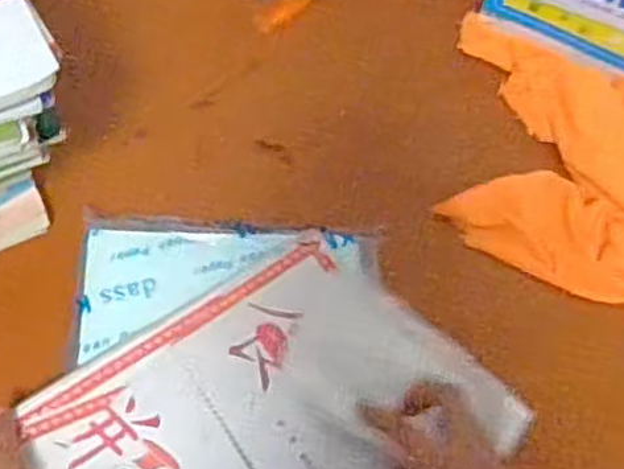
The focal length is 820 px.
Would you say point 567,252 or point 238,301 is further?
point 567,252

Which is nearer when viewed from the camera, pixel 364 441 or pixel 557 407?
pixel 364 441

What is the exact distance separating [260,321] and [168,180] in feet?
0.54

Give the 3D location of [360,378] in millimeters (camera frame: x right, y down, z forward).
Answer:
(33, 100, 603)

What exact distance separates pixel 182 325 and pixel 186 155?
0.571ft

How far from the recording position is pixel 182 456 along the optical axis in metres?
0.57

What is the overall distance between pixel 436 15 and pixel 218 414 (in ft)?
1.40

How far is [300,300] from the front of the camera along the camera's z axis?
622 mm

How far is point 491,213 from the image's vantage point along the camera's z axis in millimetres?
712

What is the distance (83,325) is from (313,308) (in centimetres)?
17.1

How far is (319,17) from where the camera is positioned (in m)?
0.77

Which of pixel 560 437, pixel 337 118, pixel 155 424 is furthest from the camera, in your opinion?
pixel 337 118

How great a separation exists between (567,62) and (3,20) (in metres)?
0.51

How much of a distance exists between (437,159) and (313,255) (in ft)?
0.57

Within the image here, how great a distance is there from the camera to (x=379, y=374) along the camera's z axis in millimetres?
604

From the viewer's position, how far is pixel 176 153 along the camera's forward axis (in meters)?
0.71

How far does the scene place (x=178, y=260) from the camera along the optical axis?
2.083 feet

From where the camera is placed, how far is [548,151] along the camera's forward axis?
739 mm

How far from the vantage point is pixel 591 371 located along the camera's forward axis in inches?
26.81

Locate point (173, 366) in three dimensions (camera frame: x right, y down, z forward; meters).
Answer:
(-0.100, 0.094, 0.593)

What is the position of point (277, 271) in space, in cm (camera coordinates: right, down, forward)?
(-2.7, 2.7, 63.0)

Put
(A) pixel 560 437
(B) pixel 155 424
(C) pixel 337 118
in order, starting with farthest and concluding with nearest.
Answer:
(C) pixel 337 118 > (A) pixel 560 437 > (B) pixel 155 424

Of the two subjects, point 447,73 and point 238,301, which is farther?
point 447,73
